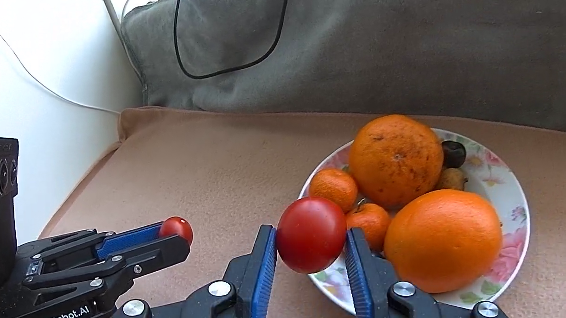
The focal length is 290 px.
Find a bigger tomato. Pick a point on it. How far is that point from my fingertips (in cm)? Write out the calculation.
Where the fingertips would meet: pixel (310, 241), depth ≈ 12.9 cm
Bigger tomato: pixel (311, 228), depth ≈ 11.0 cm
Forward = object depth − fingertip depth = 11.0 − 12.9 = -1.9 cm
Right of the fingertips ≈ 0.0 cm
Down from the fingertips ≈ -1.0 cm
Distance = √(forward² + right² + down²) = √((-1.9)² + 0.0² + (-1.0)²) = 2.1 cm
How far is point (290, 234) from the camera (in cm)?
11.2
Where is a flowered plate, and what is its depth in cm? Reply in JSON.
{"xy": [492, 180], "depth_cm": 20.0}
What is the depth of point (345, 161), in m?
0.255
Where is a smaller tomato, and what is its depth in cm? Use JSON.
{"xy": [175, 226], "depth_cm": 17.2}
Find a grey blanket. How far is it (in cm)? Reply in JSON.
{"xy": [410, 29], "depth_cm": 21.9}
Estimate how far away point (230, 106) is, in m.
0.371
